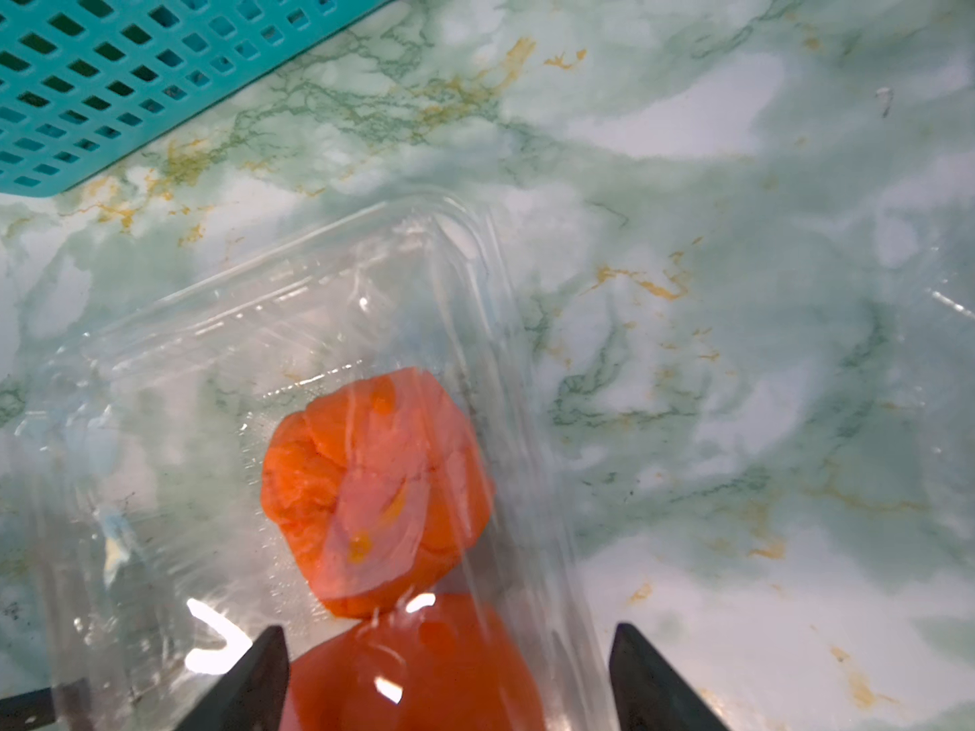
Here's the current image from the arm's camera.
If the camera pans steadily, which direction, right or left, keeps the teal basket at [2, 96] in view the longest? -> Left
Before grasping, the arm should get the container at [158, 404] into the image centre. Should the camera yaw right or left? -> Left
